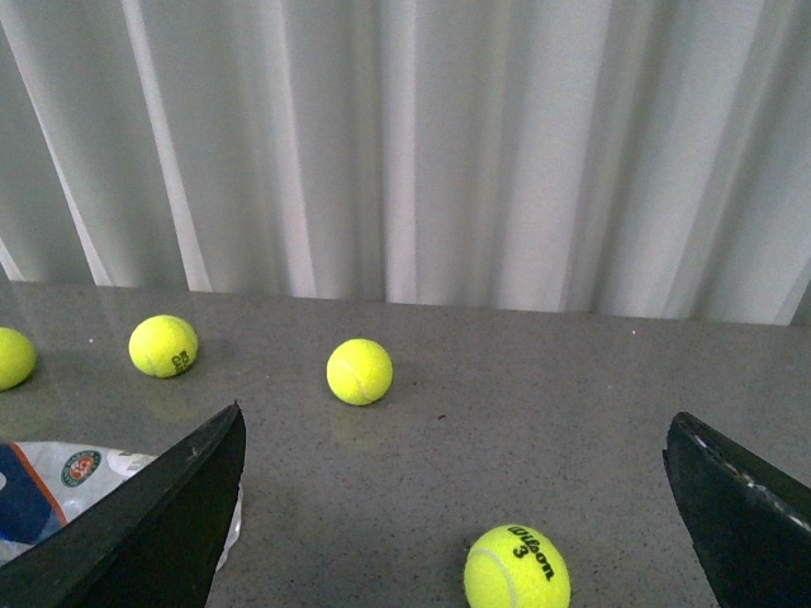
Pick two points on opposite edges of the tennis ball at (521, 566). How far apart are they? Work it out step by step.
True span: about 6.4 cm
Opposite edges: (465, 566), (565, 566)
Apparent span = 565 - 465 = 100 px
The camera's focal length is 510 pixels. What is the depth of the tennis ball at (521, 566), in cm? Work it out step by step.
Depth = focal length * true span / apparent span = 510 * 6.4 / 100 = 32.6 cm
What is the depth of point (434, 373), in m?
0.584
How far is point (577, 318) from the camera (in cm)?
69.9
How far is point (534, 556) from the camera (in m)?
0.316
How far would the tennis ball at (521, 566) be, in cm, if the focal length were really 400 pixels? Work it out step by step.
Depth = focal length * true span / apparent span = 400 * 6.4 / 100 = 25.6 cm
